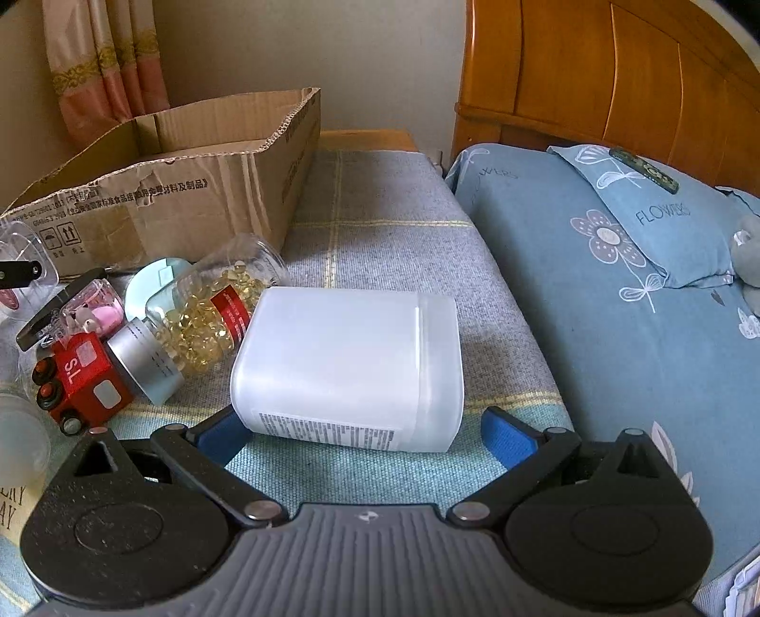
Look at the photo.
A box must be placed so both the capsule bottle near x=209, y=313 and the white jar are to its right in the image. Which one should it sit just beside, the capsule bottle near x=209, y=313 or the white jar?
1) the capsule bottle 2) the white jar
1
If the white jar and the capsule bottle near x=209, y=313 were packed in a box in reverse order from how the photo shows them, which side would the white jar be on, right or left?
1) right 2) left
2
